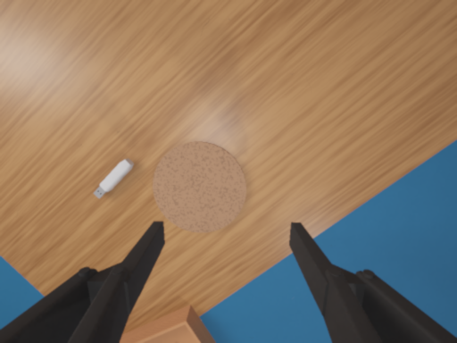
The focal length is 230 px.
move needed by the fingertips to reach the coaster seen at (199, 187), gripper frame
[m] Answer in JSON. Count right and down and forward as positive.
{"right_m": -0.028, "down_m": -0.010, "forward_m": 0.073}
How far must the arm move sideways so the gripper is aligned with the spot at (158, 59)? [m] Answer in JSON. Count right as positive.
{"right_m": -0.063}
The plug seen at (114, 177) sits on which side of the fingers, left or right? Answer in JSON.
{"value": "left"}
find the forward offset of the plug seen at (114, 177) from the fingertips along the gripper's axis
[m] Answer in JSON.
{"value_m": 0.072}
what move, relative to the hand itself, reaches the spot at (432, 48)
[m] Answer in JSON. Use signs: + is right and down and forward.
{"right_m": 0.173, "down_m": -0.134, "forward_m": 0.070}
How far is the spot at (352, 74) in front of your fingers, counting only the gripper's forward direction? [m] Answer in JSON.
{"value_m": 0.073}
Is the spot at (352, 74) left or right of the gripper, and by how much? [m] Answer in JSON. Positive means right.
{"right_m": 0.110}
